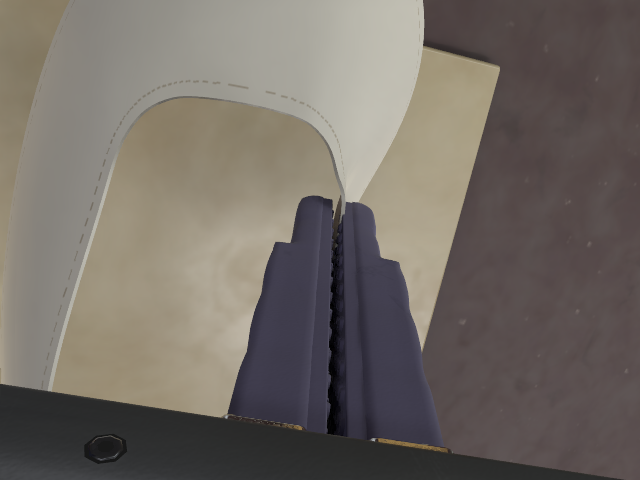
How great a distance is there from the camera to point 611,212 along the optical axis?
545mm

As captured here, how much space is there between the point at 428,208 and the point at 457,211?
0.089 ft

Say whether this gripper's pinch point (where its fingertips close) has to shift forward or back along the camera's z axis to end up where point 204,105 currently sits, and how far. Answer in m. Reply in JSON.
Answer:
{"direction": "forward", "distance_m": 0.157}

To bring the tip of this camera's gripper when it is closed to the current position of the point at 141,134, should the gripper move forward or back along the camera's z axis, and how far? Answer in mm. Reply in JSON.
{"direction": "forward", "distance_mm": 148}

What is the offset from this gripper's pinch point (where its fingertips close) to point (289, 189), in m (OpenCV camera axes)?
(-0.025, -0.031, 0.196)

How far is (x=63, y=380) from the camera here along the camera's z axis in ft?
1.268

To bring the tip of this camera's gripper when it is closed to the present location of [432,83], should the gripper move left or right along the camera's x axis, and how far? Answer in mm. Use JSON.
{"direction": "right", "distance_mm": 75}

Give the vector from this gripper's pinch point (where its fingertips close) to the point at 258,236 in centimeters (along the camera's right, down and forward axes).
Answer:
(-4.6, 0.1, 19.8)

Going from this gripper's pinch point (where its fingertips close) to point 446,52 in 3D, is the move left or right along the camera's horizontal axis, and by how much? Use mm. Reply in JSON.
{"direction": "right", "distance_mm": 84}

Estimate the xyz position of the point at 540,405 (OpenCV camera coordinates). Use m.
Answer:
(0.219, 0.165, 0.594)

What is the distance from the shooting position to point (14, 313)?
198 millimetres

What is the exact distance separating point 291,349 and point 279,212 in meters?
0.296

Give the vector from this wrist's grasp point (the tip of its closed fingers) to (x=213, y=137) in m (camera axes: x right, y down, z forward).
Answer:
(-0.071, -0.061, 0.165)

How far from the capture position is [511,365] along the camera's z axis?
560mm

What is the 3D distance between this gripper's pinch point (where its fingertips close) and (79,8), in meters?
0.128

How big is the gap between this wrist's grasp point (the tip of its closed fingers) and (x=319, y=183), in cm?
20.6

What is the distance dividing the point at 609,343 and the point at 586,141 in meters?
0.222

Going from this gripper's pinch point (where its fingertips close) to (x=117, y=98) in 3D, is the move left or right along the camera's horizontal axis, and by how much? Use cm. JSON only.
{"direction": "left", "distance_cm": 6.9}

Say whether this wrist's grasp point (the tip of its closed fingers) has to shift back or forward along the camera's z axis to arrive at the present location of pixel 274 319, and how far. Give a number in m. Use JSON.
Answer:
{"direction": "back", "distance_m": 0.085}

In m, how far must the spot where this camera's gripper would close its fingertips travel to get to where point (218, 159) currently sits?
0.190
